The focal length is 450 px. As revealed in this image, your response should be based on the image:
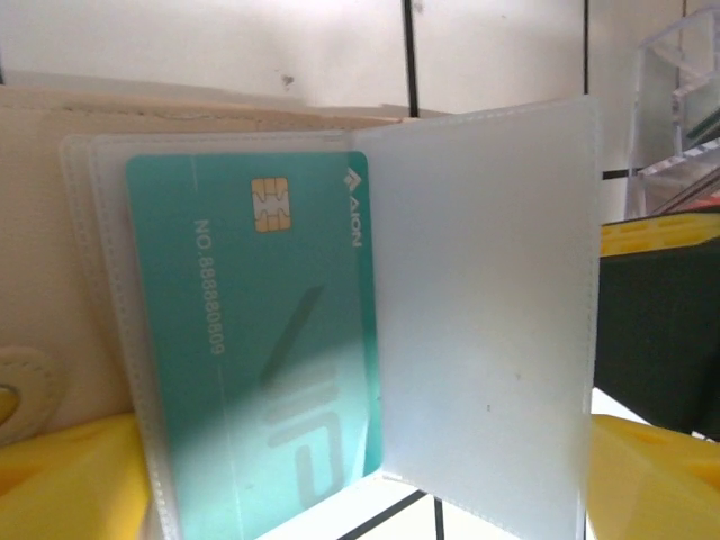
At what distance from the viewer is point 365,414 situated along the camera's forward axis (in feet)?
0.39

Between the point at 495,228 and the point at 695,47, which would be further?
the point at 695,47

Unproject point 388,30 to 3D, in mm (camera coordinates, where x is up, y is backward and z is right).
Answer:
(68, -124, 9)

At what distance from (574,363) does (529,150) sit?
0.135 feet

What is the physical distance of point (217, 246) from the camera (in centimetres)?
8.7

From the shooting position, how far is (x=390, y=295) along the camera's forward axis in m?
0.11

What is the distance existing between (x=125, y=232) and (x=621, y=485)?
0.331 feet

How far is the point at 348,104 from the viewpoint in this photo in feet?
0.39

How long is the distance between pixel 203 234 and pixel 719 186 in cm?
22.0

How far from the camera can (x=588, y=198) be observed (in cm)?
7.6

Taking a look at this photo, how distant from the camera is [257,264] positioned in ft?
0.30

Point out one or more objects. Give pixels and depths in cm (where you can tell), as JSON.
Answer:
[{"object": "frosted sleeve page", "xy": [484, 304], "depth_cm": 9.4}, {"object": "clear plastic tray", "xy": [675, 113]}, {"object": "teal credit card", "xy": [253, 338], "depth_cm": 9.5}]

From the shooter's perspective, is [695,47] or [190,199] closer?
[190,199]

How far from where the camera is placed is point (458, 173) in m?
0.09

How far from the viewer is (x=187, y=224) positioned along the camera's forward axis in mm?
84

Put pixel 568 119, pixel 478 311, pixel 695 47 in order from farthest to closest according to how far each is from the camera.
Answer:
pixel 695 47 > pixel 478 311 > pixel 568 119

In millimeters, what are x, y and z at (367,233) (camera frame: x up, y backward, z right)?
(10, -112, 2)
